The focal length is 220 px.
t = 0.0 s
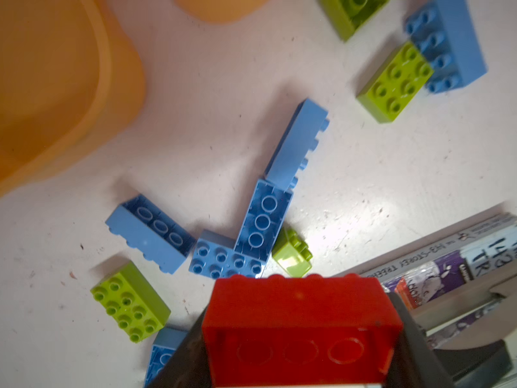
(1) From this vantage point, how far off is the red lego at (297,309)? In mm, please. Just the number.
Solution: 75
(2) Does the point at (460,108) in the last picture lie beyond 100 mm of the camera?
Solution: yes
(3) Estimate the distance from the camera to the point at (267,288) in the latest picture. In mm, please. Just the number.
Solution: 83
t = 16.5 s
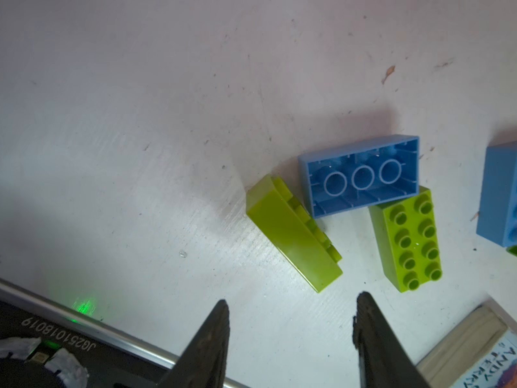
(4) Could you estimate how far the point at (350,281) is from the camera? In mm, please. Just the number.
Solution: 162
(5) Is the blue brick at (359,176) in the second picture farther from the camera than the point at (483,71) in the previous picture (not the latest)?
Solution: no
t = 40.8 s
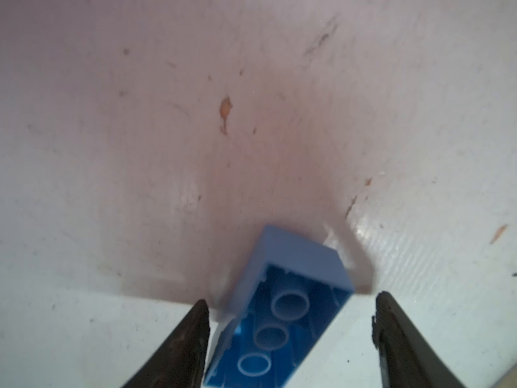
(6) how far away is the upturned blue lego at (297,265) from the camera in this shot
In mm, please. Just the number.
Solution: 71
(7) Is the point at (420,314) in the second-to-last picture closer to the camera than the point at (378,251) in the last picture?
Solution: no
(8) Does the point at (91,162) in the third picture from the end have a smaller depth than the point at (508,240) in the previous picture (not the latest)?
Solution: no
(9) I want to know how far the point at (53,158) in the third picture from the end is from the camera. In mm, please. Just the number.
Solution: 130
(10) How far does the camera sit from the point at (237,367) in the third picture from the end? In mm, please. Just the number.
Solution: 74
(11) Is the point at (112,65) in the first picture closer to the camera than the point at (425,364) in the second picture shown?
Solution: yes
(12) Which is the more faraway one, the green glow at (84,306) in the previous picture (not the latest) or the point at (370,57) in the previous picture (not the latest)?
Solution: green glow at (84,306) in the previous picture (not the latest)
